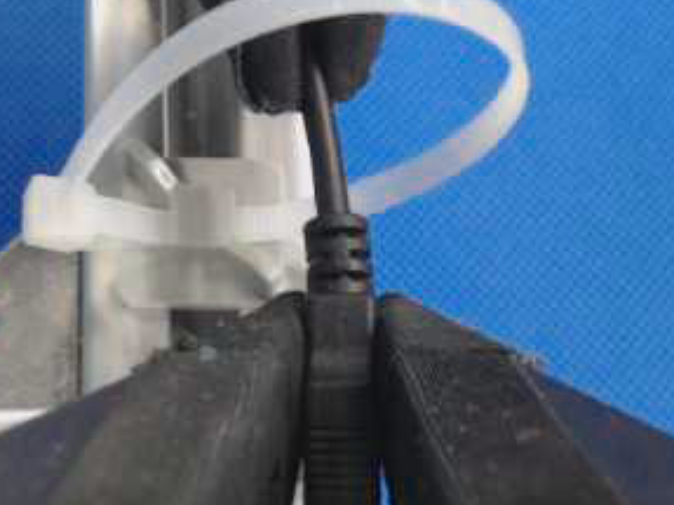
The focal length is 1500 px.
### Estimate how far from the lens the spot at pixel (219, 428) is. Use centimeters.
9.9

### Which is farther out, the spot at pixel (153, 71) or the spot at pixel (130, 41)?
spot at pixel (130, 41)

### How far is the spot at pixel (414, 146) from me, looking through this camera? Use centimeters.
22.3

